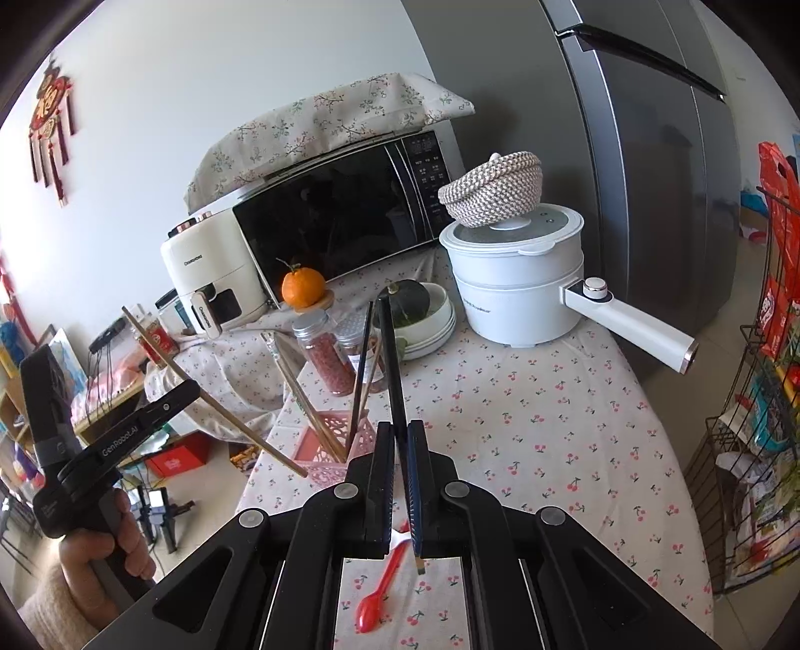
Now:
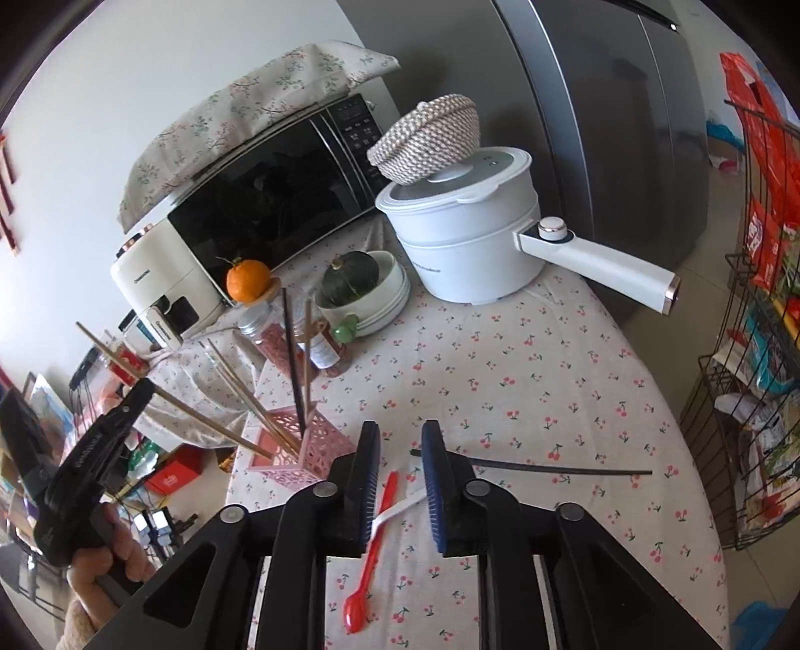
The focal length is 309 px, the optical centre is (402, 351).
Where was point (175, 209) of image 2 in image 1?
[241, 203]
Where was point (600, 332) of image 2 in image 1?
[622, 385]
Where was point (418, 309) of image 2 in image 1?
[460, 344]
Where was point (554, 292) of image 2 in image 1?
[586, 345]
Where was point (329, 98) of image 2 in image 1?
[406, 130]
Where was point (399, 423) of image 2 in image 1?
[434, 443]
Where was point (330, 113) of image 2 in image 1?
[404, 144]
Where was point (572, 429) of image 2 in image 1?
[590, 466]
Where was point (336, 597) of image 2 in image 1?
[350, 596]
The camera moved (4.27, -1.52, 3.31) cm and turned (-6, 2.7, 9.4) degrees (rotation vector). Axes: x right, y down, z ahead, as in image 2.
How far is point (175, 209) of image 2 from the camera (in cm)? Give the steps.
Same point in image 1: (241, 203)
Lens distortion: too large to triangulate
Depth ~ 41.9 cm
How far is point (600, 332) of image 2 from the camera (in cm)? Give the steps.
Same point in image 1: (622, 385)
Lens distortion: too large to triangulate
Depth ~ 32.5 cm
